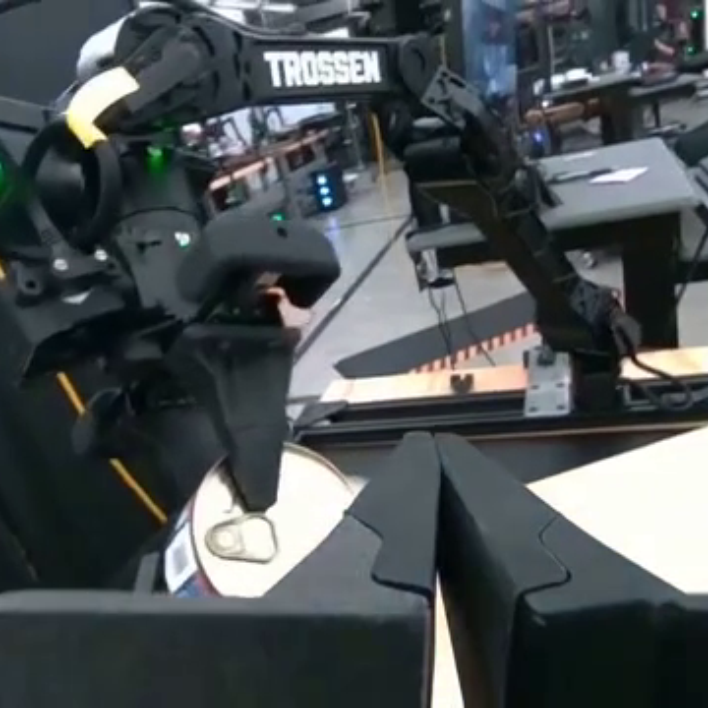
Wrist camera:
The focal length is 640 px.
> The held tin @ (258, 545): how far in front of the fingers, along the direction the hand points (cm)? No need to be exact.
Around 12cm forward.
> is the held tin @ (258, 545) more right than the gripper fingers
no
